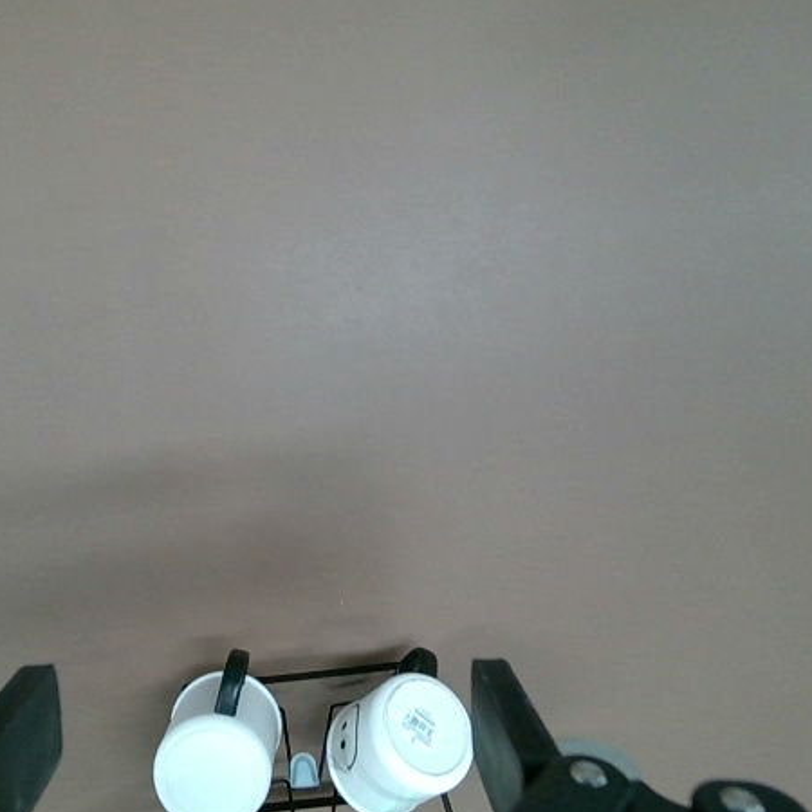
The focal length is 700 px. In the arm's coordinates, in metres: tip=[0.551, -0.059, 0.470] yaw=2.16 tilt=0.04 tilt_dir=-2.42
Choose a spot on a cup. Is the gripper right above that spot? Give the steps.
Cup: pixel (219, 746)
Spot straight below the gripper: (299, 445)
Error right in the picture ≈ -0.058 m
Error up in the picture ≈ -0.202 m
Picture right, in the arm's axes = (cos(yaw), sin(yaw)) = (cos(2.16), sin(2.16)) = (-0.556, 0.831)
Picture up, in the arm's axes = (-sin(yaw), cos(yaw)) = (-0.831, -0.556)
Move = error right × picture right + error up × picture up = -0.058 × (-0.556, 0.831) + (-0.202) × (-0.831, -0.556) = (0.200, 0.064) m
Target = tip + move = (0.551, -0.059) + (0.200, 0.064) = (0.751, 0.005) m
Length of the move = √(0.200² + 0.064²) = 0.210 m
Lined up (within 0.02 m)? 0.210 ≥ 0.02, so no
